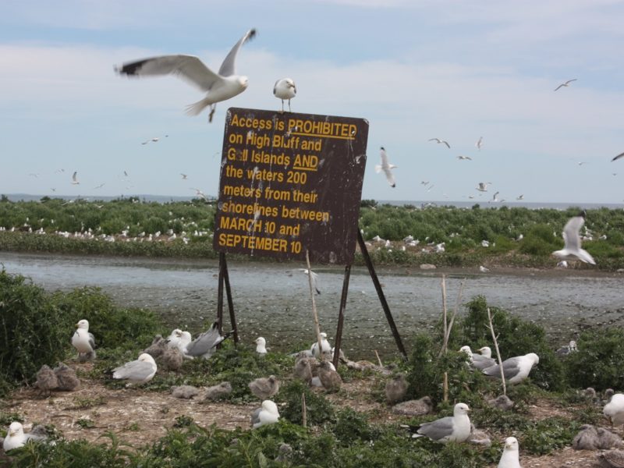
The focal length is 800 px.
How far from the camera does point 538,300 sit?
2406 centimetres

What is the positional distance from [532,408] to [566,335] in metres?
9.29

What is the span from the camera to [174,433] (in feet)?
25.1

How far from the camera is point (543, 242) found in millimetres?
34262

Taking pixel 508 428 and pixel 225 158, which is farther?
pixel 225 158

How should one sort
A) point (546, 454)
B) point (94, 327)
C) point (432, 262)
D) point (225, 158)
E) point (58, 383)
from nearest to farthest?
point (546, 454)
point (58, 383)
point (225, 158)
point (94, 327)
point (432, 262)

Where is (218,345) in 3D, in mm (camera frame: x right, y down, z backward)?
(-1501, 1803, -12855)

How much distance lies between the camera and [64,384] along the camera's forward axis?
10.3m

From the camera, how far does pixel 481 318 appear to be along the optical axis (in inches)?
549

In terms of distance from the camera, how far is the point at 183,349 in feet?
40.8

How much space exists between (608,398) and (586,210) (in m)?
39.8

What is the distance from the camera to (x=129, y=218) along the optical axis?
4202cm

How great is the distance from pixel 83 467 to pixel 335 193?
19.9 ft

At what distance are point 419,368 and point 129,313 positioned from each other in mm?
7777

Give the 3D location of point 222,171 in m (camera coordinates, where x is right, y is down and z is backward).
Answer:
(-1.39, -0.96, -12.39)

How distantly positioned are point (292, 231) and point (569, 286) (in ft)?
59.8

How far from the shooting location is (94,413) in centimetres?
944

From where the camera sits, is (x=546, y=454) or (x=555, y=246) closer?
(x=546, y=454)

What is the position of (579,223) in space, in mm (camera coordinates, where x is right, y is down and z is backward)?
(3680, -145, -10985)

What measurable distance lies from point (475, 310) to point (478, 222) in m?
26.1

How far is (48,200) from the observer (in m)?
55.3

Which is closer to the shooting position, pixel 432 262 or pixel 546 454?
pixel 546 454

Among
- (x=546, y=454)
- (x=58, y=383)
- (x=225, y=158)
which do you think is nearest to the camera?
(x=546, y=454)
